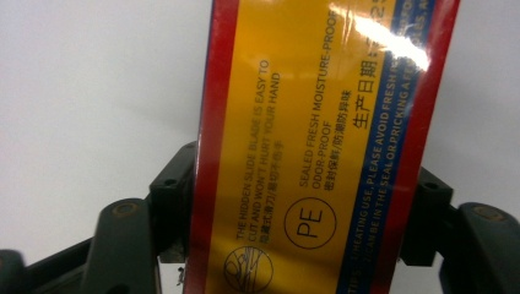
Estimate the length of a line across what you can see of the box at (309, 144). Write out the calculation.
Real size ~ 5.0 cm
Edge pixels: (200, 134), (421, 155)
Size in the image = sqrt((421 - 200)**2 + (155 - 134)**2) = 222 px
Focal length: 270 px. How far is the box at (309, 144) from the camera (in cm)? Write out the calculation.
Distance = focal length * real size / size in the image = 270 * 5.0 / 222 = 6.1 cm
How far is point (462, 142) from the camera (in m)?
0.111
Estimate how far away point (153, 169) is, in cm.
12.9
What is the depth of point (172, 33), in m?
0.117
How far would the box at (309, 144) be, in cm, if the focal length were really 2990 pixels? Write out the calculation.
Distance = focal length * real size / size in the image = 2990 * 5.0 / 222 = 67.3 cm
